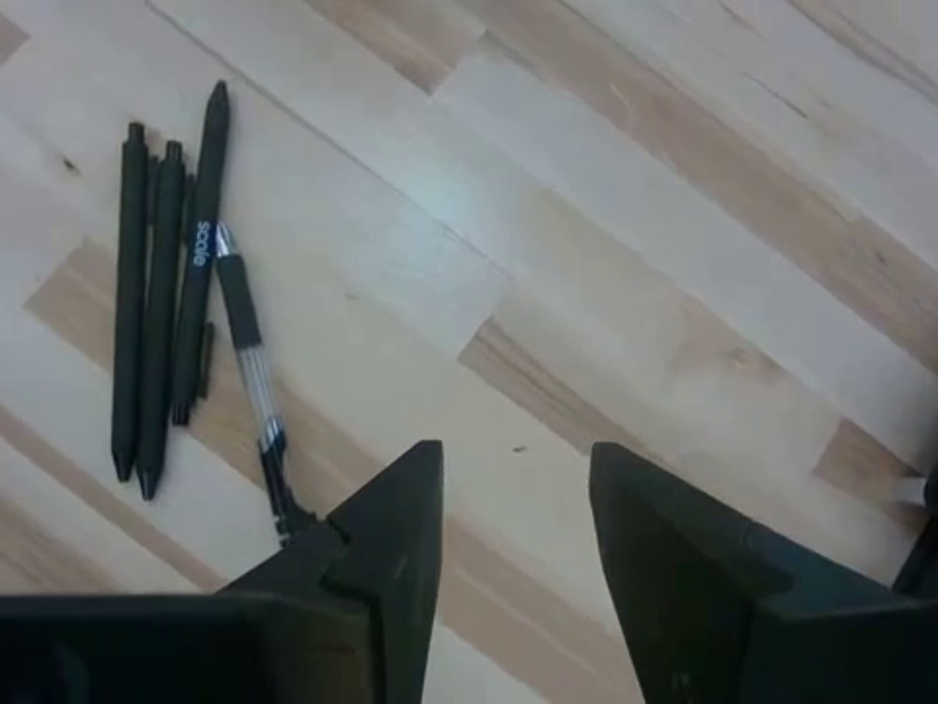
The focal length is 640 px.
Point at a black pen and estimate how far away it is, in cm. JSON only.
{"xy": [190, 331], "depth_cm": 25.4}
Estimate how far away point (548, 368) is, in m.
0.276
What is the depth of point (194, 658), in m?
0.036
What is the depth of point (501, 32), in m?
0.292
